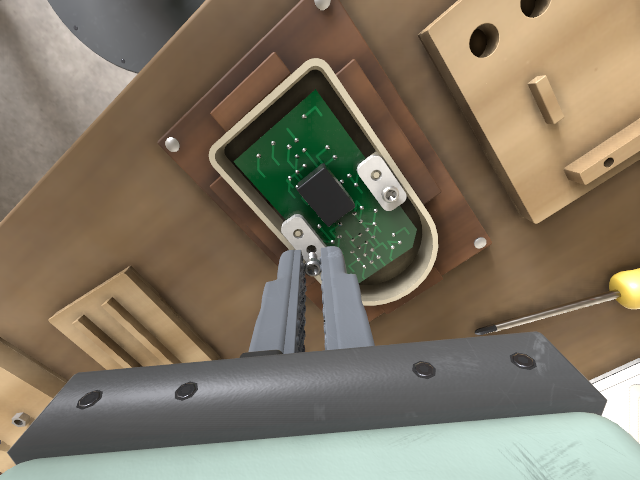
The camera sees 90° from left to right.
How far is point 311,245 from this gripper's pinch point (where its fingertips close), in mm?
28

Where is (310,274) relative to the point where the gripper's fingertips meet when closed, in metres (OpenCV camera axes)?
(-0.001, 0.004, -0.004)

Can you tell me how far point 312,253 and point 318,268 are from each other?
1.4 cm

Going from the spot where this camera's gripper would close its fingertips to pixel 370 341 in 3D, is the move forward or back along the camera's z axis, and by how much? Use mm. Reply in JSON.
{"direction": "back", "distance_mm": 69}

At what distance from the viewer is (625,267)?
0.778ft

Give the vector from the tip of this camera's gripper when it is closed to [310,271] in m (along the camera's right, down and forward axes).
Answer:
(-0.001, 0.003, -0.004)

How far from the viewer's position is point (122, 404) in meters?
0.066

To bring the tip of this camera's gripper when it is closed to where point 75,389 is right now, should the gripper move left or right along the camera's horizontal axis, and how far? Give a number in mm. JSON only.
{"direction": "left", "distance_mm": 51}

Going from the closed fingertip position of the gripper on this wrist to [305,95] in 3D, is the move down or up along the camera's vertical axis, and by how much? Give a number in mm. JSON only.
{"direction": "up", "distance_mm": 89}

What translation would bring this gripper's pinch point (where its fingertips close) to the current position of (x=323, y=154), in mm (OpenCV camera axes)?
(5, -57, 0)

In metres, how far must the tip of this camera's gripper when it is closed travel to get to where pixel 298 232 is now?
0.022

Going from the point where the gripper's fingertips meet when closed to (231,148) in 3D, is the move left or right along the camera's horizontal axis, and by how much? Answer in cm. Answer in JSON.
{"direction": "left", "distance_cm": 4.5}

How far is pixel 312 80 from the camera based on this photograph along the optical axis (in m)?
0.164

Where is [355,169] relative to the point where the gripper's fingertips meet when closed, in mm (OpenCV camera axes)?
(22, -50, 4)

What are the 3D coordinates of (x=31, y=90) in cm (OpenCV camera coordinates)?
(-81.9, -42.4, 90.7)

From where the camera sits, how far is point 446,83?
0.595 feet

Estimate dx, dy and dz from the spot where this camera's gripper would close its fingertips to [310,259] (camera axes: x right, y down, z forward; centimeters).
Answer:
(-0.1, -0.3, -0.4)

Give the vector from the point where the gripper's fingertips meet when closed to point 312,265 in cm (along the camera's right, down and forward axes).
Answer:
(0.0, 0.0, -0.3)
